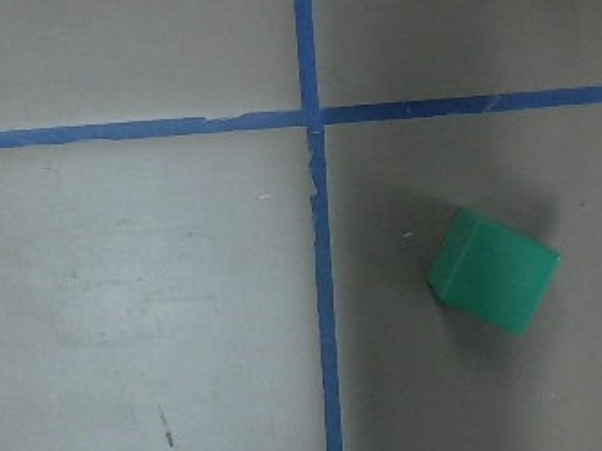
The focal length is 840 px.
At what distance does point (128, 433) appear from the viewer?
1.740ft

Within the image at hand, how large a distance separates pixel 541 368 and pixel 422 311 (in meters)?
0.082

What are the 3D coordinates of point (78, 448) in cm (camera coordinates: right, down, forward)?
(-14.1, 14.1, 53.1)

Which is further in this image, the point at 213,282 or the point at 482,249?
the point at 213,282

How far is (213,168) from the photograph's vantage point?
0.495 metres

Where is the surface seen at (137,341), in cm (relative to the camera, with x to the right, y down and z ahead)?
(-10.1, 7.2, 51.8)

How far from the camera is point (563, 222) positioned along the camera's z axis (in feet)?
1.662

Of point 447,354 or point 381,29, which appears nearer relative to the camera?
point 381,29

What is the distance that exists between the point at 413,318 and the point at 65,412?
0.224 metres

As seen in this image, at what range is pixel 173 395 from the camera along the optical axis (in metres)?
0.525

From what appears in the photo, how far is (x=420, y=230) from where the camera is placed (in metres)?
0.506

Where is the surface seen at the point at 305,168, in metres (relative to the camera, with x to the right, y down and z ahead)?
(0.002, -0.033, 0.496)

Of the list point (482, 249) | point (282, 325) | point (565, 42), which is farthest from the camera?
point (282, 325)

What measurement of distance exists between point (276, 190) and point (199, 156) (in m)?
0.050

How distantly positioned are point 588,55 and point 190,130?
0.232 metres

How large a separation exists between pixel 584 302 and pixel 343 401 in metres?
0.157

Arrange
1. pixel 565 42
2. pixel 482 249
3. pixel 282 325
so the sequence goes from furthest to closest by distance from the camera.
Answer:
pixel 282 325 → pixel 565 42 → pixel 482 249

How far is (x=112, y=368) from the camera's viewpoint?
52.1 cm

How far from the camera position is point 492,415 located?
0.532m

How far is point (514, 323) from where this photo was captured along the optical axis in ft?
1.520

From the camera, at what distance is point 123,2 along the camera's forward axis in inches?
18.67

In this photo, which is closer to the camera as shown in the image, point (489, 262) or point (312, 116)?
point (489, 262)

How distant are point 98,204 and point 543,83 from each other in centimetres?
26.9
